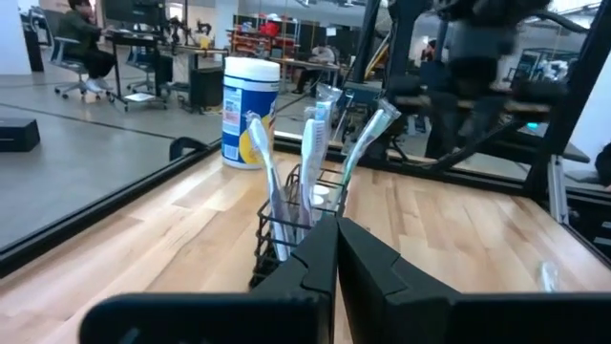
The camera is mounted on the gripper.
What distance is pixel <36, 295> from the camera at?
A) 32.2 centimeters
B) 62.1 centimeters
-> A
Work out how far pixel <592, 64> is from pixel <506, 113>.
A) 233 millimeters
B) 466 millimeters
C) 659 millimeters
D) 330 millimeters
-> B
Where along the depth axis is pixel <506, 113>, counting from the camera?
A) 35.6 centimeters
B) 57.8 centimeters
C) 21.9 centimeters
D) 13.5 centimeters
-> A
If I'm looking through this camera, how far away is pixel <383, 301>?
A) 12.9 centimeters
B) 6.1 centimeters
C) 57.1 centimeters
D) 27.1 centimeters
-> B
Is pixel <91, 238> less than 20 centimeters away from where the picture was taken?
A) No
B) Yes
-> A
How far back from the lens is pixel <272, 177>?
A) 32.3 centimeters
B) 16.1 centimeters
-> A
